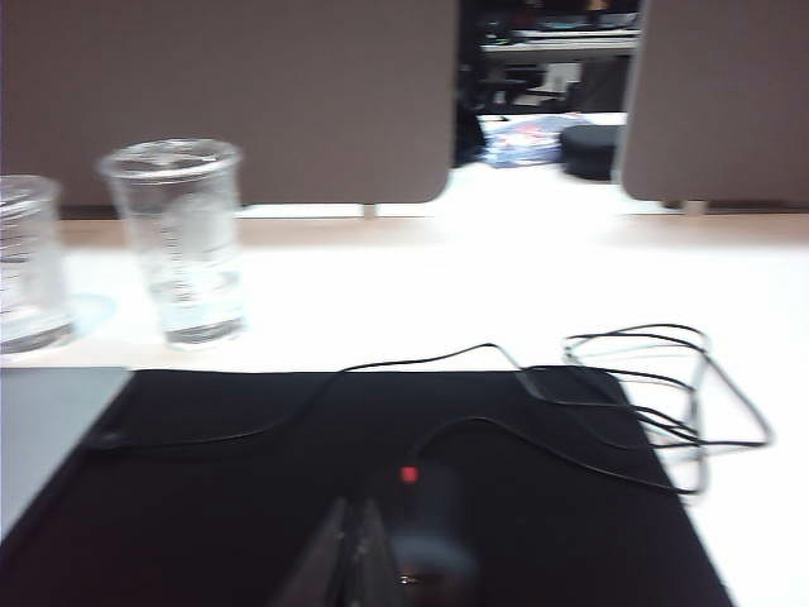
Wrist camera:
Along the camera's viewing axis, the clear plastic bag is 1007 mm out.
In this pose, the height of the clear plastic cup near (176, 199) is 147 mm.
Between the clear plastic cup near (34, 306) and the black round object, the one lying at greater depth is the black round object.
